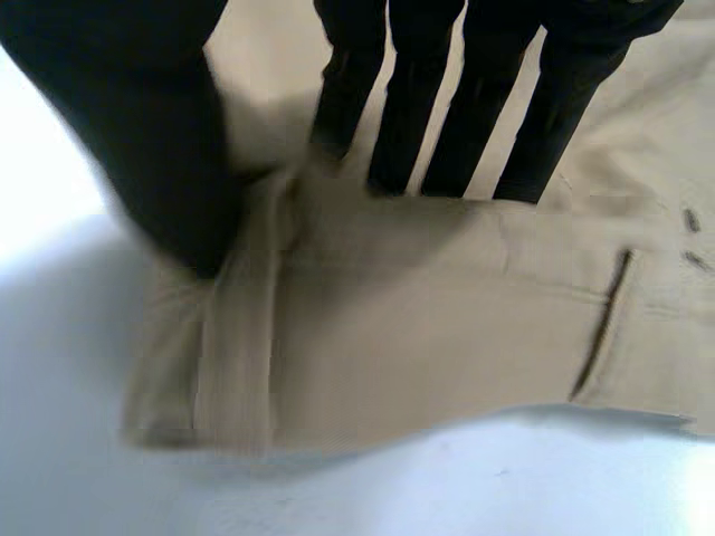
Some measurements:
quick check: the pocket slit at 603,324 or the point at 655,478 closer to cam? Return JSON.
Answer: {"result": "pocket slit at 603,324"}
